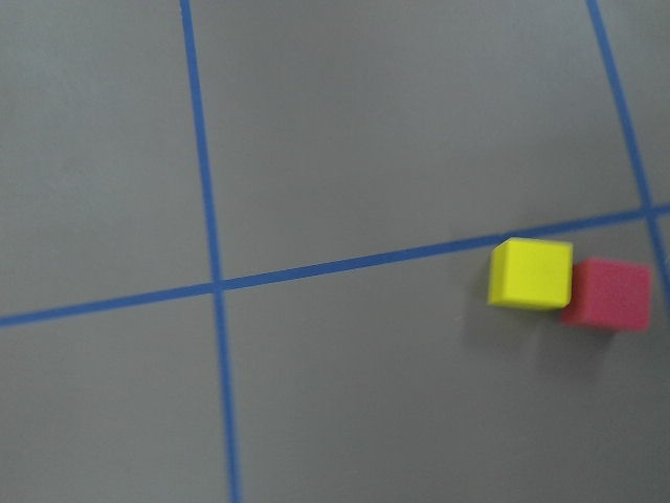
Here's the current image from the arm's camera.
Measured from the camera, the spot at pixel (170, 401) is 446 mm away.
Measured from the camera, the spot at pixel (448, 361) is 435 mm away.
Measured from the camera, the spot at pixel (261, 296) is 456 mm away.
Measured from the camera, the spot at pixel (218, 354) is 450 mm away.
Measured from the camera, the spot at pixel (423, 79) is 477 mm away.
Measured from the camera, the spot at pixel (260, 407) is 440 mm away.
